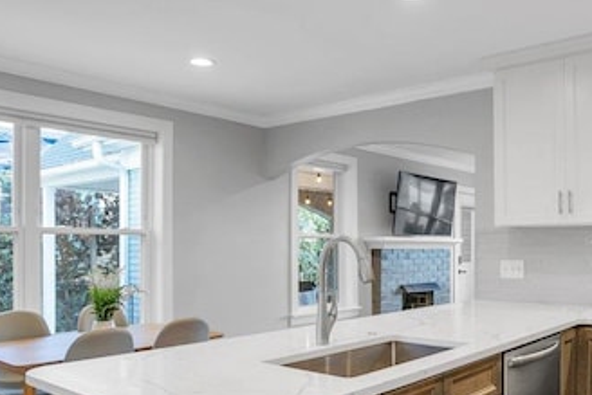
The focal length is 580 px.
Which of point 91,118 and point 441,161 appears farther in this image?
point 441,161

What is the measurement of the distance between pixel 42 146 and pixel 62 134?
0.65 ft

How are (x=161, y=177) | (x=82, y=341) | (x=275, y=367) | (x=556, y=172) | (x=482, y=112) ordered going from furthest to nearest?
(x=161, y=177) > (x=482, y=112) > (x=556, y=172) > (x=82, y=341) > (x=275, y=367)

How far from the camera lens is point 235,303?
17.2ft

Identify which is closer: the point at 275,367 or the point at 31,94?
the point at 275,367

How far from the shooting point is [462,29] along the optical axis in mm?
3212

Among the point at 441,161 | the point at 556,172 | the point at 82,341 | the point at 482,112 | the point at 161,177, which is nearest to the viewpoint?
the point at 82,341

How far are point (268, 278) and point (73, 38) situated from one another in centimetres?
272

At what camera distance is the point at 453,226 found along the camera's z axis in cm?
765

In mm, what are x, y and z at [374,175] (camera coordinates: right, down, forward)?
(903, -235, 6613)

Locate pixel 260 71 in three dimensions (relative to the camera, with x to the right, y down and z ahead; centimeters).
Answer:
(-22, -84, 413)

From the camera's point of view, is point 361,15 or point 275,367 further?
point 361,15

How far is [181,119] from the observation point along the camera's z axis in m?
5.04

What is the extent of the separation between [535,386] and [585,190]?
1.35 metres

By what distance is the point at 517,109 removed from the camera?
354 centimetres

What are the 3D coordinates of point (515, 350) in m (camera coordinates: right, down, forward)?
(0.90, 0.63, 2.25)

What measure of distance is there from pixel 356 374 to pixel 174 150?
3.11 metres

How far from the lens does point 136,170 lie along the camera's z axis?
16.1ft

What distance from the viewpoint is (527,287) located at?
3693mm

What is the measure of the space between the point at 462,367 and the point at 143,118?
353 centimetres

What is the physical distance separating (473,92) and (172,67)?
206 cm

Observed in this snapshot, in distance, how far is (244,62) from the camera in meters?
3.94

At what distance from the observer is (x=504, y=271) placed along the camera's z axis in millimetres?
3820
